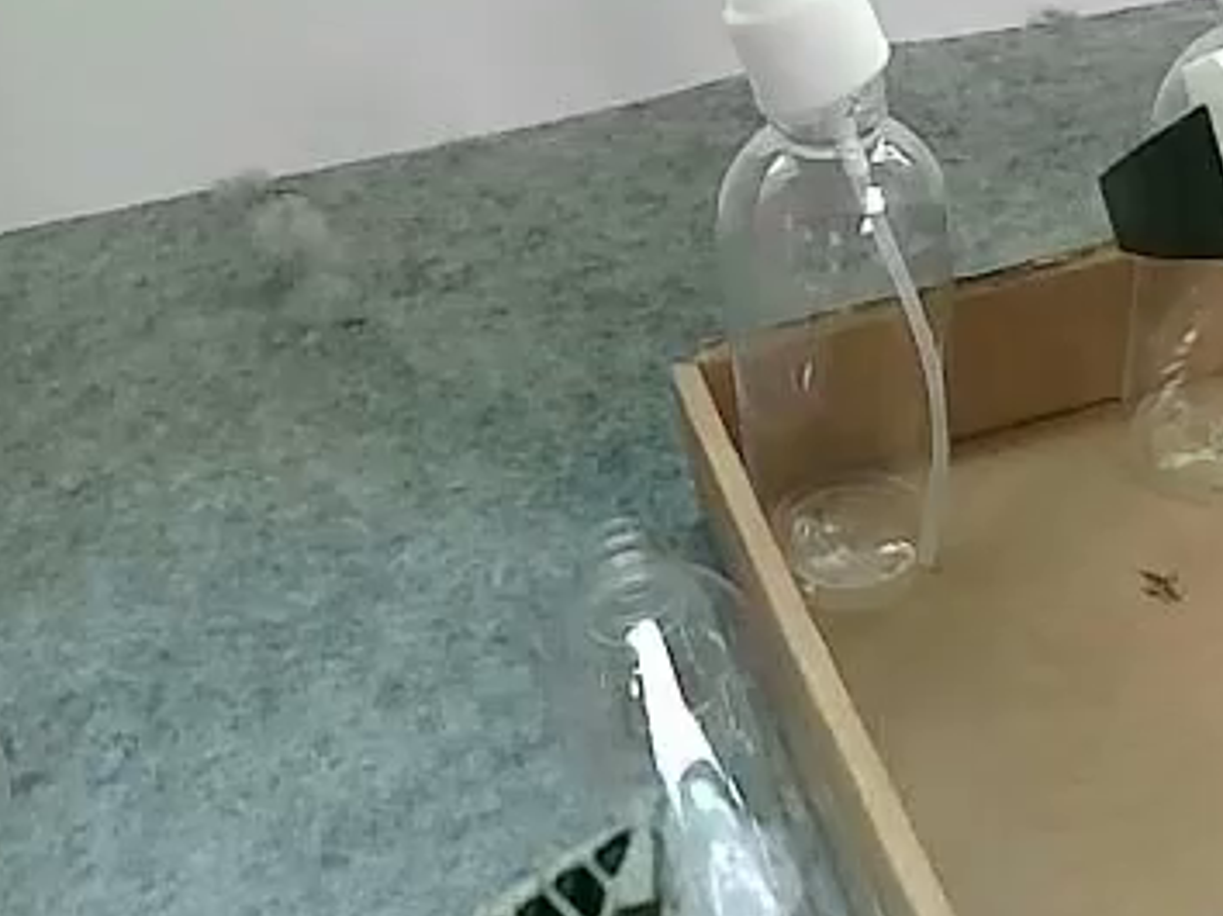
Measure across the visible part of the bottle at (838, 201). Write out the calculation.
Physical span ≈ 3.9 cm
Opposite edges: (720, 215), (944, 190)
Span in pixels = √((944 − 720)² + (215 − 190)²) = 225 px
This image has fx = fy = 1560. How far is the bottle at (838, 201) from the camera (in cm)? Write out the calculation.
Depth = focal length × physical span ÷ span in pixels = 1560 × 3.9 ÷ 225 = 27.0 cm
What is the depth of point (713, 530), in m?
0.330
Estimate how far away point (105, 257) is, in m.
0.425
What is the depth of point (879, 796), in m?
0.239
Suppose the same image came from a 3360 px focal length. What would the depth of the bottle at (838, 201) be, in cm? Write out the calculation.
Depth = focal length × physical span ÷ span in pixels = 3360 × 3.9 ÷ 225 = 58.2 cm
